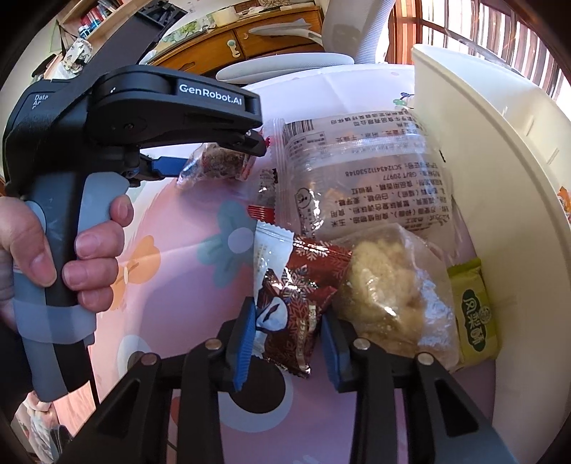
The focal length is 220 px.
Question: So how much further back is the cartoon-printed tablecloth at x=171, y=228 than the surface at x=156, y=302, then (centimetres)?
Answer: 2.7 cm

Question: How far does the camera sit from the surface at x=134, y=245 (centimetres)?
Answer: 20.6 cm

Question: Farther one, the surface at x=249, y=140 or the surface at x=328, y=321?
Answer: The surface at x=249, y=140

Question: Find the distance between the surface at x=206, y=160 and the camera. Report lengths in centimetres.
Answer: 17.4 cm

Question: please estimate depth for the surface at x=233, y=68
Report lengths in centimetres.
Answer: 28.1 cm

